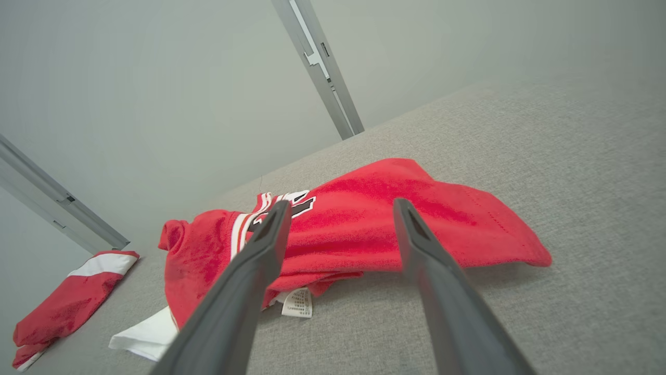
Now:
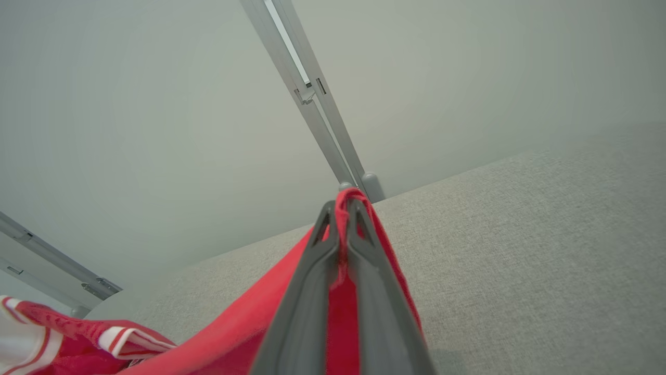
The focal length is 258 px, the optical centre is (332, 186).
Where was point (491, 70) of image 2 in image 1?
[466, 29]
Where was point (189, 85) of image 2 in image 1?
[217, 52]
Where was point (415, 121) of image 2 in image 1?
[405, 78]
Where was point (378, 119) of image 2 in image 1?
[374, 77]
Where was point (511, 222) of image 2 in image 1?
[465, 106]
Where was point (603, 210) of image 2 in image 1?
[530, 87]
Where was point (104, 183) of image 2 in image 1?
[141, 144]
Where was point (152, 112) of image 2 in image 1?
[186, 77]
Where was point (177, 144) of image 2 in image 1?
[205, 105]
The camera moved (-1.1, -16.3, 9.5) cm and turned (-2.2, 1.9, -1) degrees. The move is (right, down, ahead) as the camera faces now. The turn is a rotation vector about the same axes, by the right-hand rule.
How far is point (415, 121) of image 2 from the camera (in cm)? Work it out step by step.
In image 1: (405, 78)
Lens distortion: small
Corrected for the turn = (405, 78) rotated by (2.2, -1.9, 1) degrees = (399, 68)
Shift in y = 68 - 121 = -53 px
Pixels from centre = 68 - 186 = -118 px
Depth = (focal length × move down - pixels from centre × move ahead) / shift = (258 × (-16.3) - (-118) × 9.5) / (-53) = (-4205.4 - (-1121)) / (-53) = -3084.4 / (-53) = 58.2 cm
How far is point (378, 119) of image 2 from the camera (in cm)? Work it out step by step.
In image 1: (374, 77)
Lens distortion: small
Corrected for the turn = (374, 77) rotated by (2.2, -1.9, 1) degrees = (368, 66)
Shift in y = 66 - 119 = -53 px
Pixels from centre = 66 - 186 = -120 px
Depth = (focal length × move down - pixels from centre × move ahead) / shift = (258 × (-16.3) - (-120) × 9.5) / (-53) = (-4205.4 - (-1140)) / (-53) = -3065.4 / (-53) = 57.8 cm
